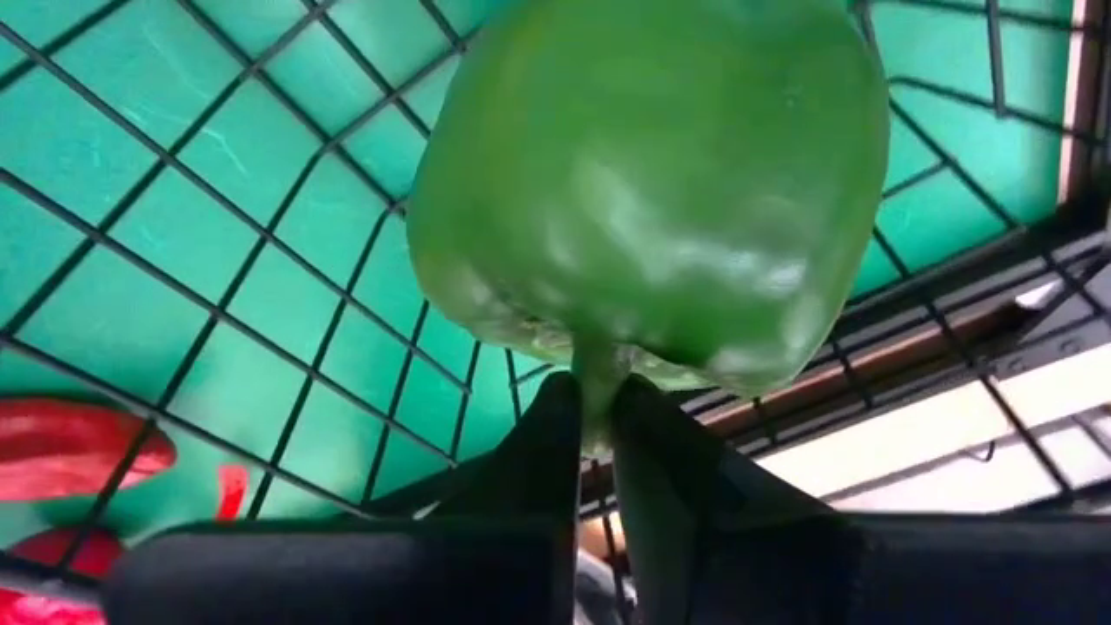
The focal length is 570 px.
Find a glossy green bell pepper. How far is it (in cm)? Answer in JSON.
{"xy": [651, 191], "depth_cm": 8.3}
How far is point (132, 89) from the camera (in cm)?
16.5
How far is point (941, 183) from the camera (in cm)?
21.8
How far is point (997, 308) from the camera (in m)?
0.256
